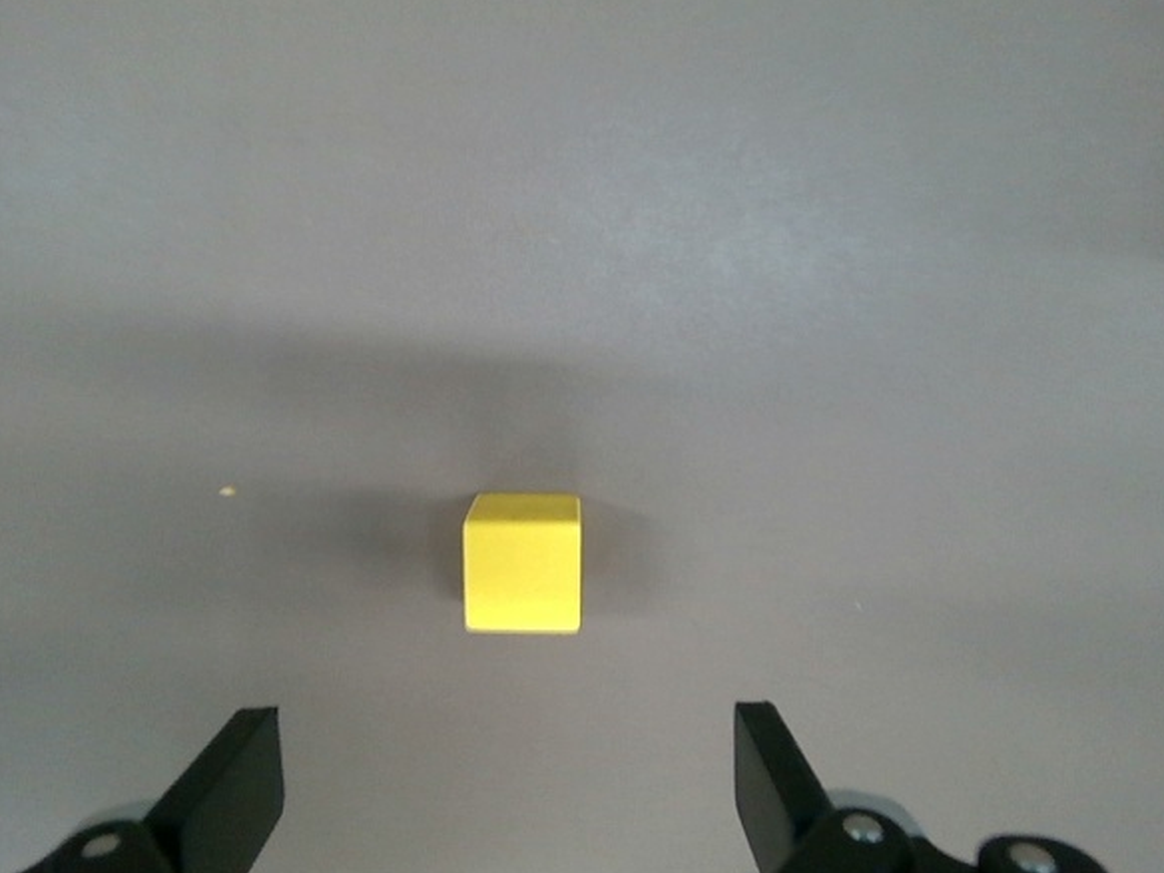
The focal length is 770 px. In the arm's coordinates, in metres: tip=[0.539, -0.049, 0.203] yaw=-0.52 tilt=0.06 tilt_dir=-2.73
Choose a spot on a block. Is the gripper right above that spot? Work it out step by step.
Block: at (521, 563)
Going straight down, the gripper lands at: (542, 522)
Offset right in the picture ≈ -0.009 m
Offset up in the picture ≈ -0.015 m
Picture right, in the arm's axes = (cos(yaw), sin(yaw)) = (cos(-0.52), sin(-0.52)) = (0.868, -0.497)
Picture up, in the arm's axes = (-sin(yaw), cos(yaw)) = (0.497, 0.868)
Move = offset right × picture right + offset up × picture up = -0.009 × (0.868, -0.497) + (-0.015) × (0.497, 0.868) = (-0.015, -0.009) m
Target = tip + move = (0.539, -0.049) + (-0.015, -0.009) = (0.524, -0.058) m
Length of the move = √((-0.015)² + (-0.009)²) = 0.017 m
Lined up (within 0.02 m)? 0.017 < 0.02, so yes
